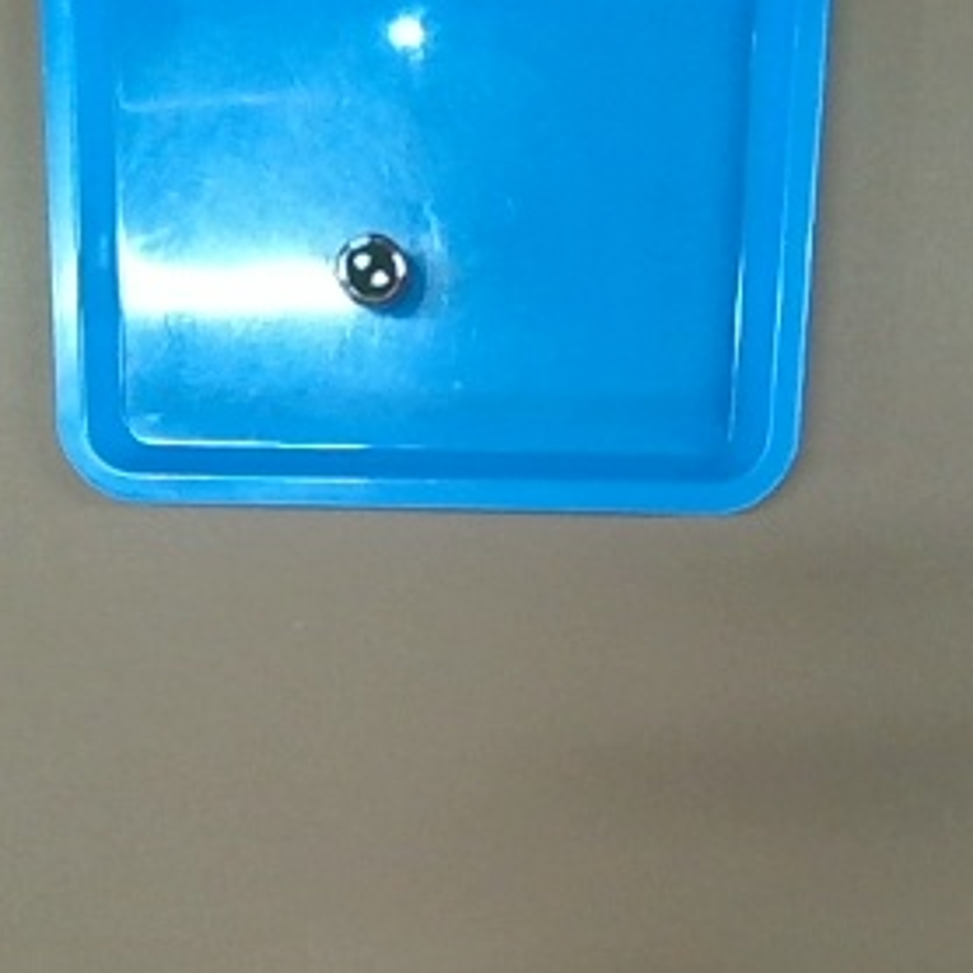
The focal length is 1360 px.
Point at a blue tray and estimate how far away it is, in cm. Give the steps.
Location: (435, 159)
Opposite edges: (50, 184), (813, 195)
Span in pixels = sqrt((813 - 50)^2 + (195 - 184)^2) = 763 px
Actual span ≈ 33.3 cm
Distance = focal length * actual span / span in pixels = 1360 * 33.3 / 763 = 59.4 cm
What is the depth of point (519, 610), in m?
0.654
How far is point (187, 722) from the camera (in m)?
0.667
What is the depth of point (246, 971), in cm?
69.6
